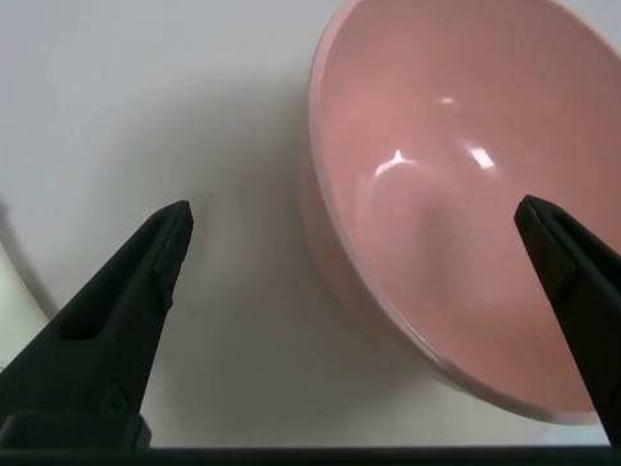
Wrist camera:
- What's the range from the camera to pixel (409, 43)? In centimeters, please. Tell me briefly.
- Seen from the camera, pixel (409, 43) lies at a depth of 17 cm.
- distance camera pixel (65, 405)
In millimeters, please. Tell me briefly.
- Looking through the camera, pixel (65, 405) is about 67 mm away.
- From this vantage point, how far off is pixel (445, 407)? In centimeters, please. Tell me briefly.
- Looking through the camera, pixel (445, 407) is about 18 cm away.
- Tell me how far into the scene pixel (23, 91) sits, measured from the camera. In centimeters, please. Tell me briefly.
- The depth of pixel (23, 91) is 17 cm.
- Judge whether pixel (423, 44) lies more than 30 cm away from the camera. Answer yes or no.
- no
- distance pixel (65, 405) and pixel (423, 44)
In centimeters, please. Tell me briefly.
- The straight-line distance between pixel (65, 405) and pixel (423, 44) is 17 cm.
